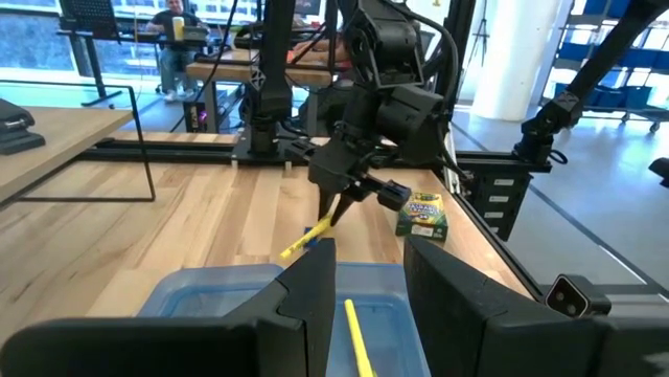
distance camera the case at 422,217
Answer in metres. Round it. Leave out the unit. 0.50
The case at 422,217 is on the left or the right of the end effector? right
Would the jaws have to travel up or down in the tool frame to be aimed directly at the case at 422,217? down
